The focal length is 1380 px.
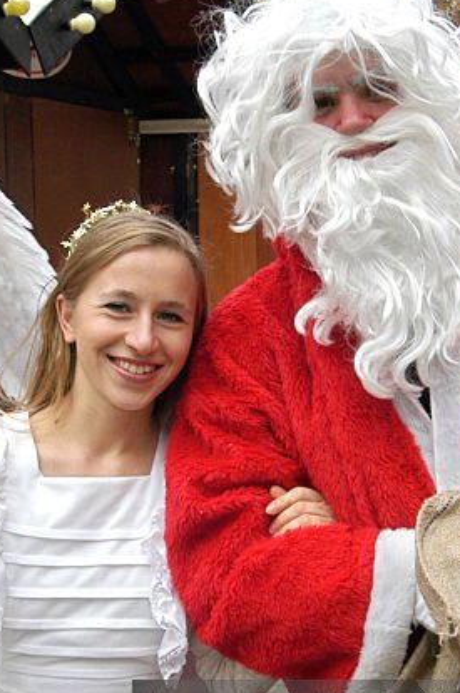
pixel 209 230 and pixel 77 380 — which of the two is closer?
pixel 77 380

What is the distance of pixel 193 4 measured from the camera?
21.6 ft

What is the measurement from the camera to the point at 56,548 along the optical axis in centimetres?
185

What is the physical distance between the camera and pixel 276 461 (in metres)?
1.76

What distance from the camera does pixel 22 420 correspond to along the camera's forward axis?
1982 millimetres

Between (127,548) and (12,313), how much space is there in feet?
3.29

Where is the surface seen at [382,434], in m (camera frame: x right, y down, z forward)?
(0.19, 0.11, 1.74)

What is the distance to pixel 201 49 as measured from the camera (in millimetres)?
6751

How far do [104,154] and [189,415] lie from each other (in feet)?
17.9

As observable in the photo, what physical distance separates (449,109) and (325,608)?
68cm

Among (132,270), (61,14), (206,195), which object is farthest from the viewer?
(206,195)

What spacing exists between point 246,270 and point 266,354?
6.19 m

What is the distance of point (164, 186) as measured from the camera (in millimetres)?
7626

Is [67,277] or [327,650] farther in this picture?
[67,277]

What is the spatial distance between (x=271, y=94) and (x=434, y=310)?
35 cm

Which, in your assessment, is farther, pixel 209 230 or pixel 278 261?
pixel 209 230

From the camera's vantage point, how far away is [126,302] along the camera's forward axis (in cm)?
187

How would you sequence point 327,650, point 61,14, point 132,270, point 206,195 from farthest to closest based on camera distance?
1. point 206,195
2. point 61,14
3. point 132,270
4. point 327,650

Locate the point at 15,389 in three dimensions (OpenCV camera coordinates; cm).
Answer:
(-41, 8, 266)

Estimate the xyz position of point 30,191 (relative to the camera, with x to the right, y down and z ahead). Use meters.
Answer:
(-0.91, -0.70, 6.37)

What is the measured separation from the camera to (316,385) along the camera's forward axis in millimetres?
1786

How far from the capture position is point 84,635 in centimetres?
183

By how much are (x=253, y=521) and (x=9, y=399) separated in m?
0.84
